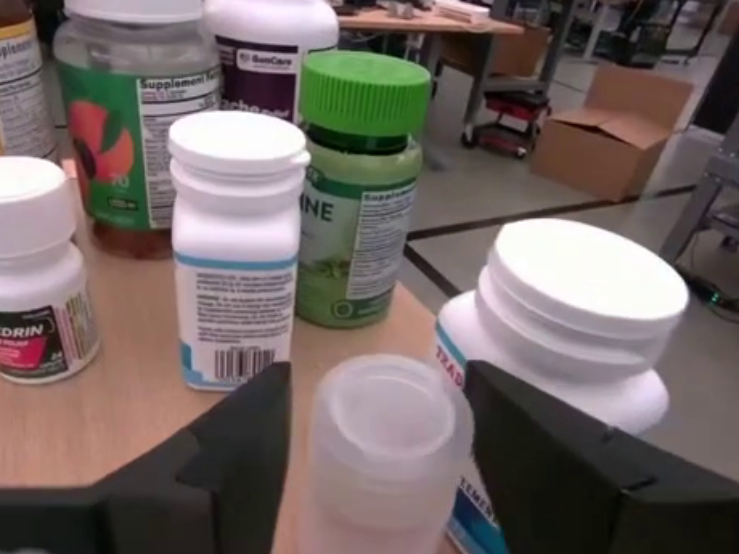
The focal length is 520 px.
If the wide white jar at 566,370 were pushed straight toward the small translucent white bottle at 381,466, which way would it move from the camera's view, right or left?
A: right B: left
-> B
If this photo were flipped top to bottom, would the small translucent white bottle at 381,466 appear to the right or left of the wide white jar at 566,370?
A: right B: left
-> B
If a horizontal line sweeps down the photo from its top edge, which would it touch first, the small translucent white bottle at 381,466 or the wide white jar at 566,370?
A: the small translucent white bottle B: the wide white jar
-> B
